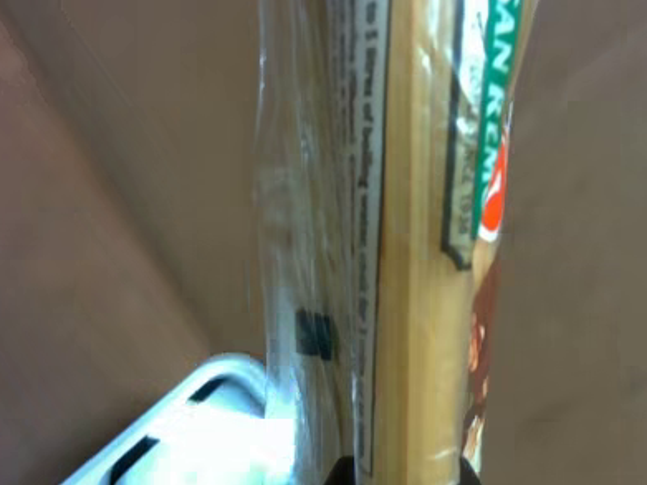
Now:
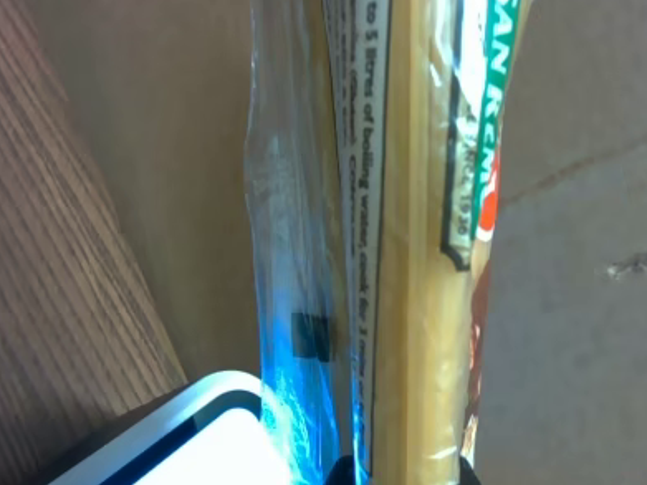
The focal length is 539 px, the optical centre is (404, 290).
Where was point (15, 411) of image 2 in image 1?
[97, 415]
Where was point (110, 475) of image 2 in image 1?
[141, 447]
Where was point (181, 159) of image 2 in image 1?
[183, 211]
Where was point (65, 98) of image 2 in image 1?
[95, 182]
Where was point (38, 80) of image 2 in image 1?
[73, 174]
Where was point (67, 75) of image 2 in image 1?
[93, 163]
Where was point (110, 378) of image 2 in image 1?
[160, 383]
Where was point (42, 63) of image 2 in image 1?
[74, 160]
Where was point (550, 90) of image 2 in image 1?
hidden
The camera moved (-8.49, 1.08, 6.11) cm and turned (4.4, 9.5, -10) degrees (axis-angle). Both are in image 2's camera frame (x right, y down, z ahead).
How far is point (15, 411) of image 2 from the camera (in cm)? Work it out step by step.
Same point in image 1: (97, 415)
Lens distortion: small
Without the rotation = (97, 415) rotated by (-4.4, -9.5, 10) degrees = (-67, 406)
Shift in x = -67 − 15 = -82 px
Pixels from centre = -67 − 404 = -471 px
Depth = (focal length × move right − pixels from centre × move ahead) ÷ shift = (539 × (-8.49) − (-471) × 6.11) ÷ (-82) = (-4576.11 − (-2877.81)) ÷ (-82) = -1698.3 ÷ (-82) = 20.7 cm
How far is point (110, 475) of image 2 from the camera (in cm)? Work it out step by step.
Same point in image 1: (141, 447)
Lens distortion: small
Without the rotation = (141, 447) rotated by (-4.4, -9.5, 10) degrees = (-20, 449)
Shift in x = -20 − 110 = -130 px
Pixels from centre = -20 − 404 = -424 px
Depth = (focal length × move right − pixels from centre × move ahead) ÷ shift = (539 × (-8.49) − (-424) × 6.11) ÷ (-130) = (-4576.11 − (-2590.64)) ÷ (-130) = -1985.47 ÷ (-130) = 15.3 cm
